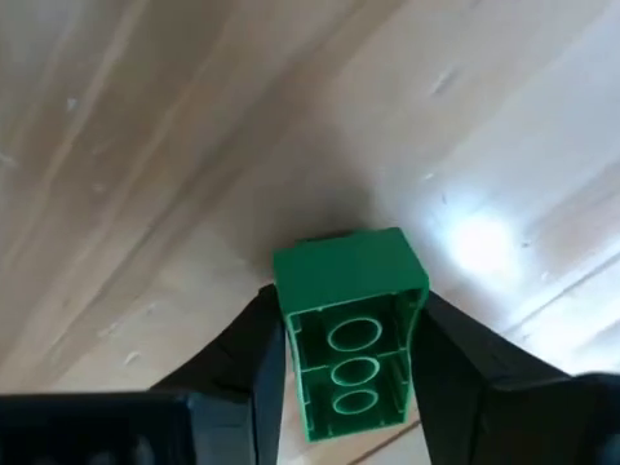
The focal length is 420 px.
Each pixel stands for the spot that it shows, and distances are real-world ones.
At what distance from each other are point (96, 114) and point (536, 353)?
0.19 metres

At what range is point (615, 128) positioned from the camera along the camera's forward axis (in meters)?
0.11

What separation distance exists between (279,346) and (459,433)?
38mm

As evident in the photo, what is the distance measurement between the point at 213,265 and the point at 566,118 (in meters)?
0.10

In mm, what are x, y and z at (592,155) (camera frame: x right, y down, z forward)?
(76, -21, 113)

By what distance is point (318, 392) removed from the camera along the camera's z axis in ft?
0.37

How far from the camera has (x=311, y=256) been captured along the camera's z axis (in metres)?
0.10

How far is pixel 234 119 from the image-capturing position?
0.272 ft

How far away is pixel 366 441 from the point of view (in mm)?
205

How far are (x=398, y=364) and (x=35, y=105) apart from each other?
99mm

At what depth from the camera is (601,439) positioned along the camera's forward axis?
0.04 metres

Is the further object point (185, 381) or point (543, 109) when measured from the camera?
point (543, 109)

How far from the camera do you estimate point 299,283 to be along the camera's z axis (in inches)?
3.61

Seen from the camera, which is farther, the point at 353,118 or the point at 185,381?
the point at 353,118

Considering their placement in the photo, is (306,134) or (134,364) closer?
(306,134)

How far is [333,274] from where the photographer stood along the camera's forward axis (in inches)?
3.66

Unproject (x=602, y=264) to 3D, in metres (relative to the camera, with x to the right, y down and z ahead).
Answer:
(0.104, 0.011, 0.150)
